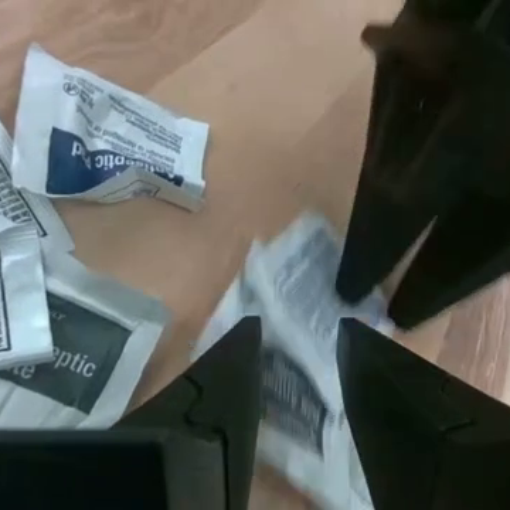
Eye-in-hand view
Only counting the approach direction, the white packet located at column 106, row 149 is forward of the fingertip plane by 1.6 centimetres.
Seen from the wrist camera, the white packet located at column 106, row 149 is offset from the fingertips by 4.6 centimetres left.
